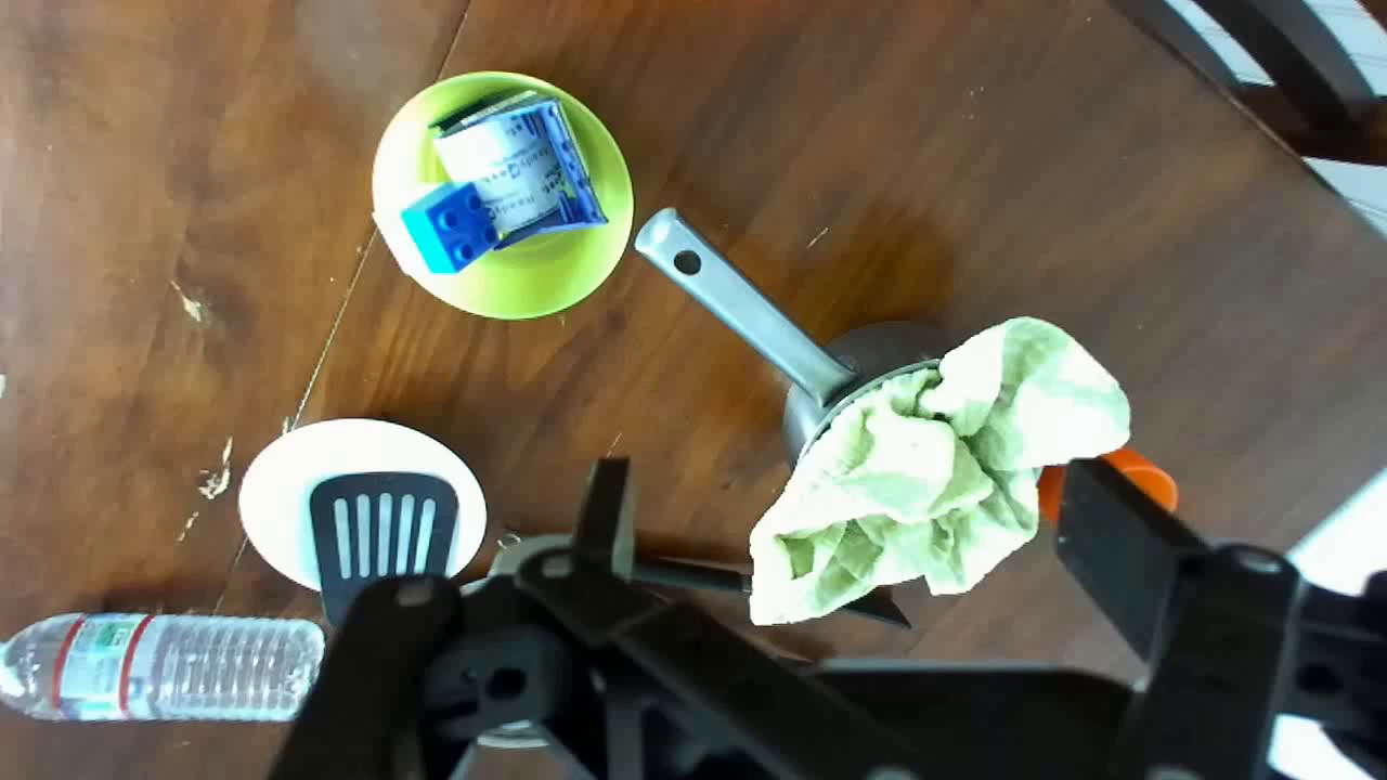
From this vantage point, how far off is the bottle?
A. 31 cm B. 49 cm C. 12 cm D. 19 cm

B. 49 cm

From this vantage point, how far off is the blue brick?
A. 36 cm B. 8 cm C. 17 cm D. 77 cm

A. 36 cm

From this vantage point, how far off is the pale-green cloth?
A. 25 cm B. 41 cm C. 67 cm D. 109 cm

B. 41 cm

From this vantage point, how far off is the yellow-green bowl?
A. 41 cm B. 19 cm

A. 41 cm

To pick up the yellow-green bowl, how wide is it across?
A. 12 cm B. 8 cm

A. 12 cm

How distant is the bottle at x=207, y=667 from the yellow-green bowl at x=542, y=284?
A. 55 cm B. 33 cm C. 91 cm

B. 33 cm

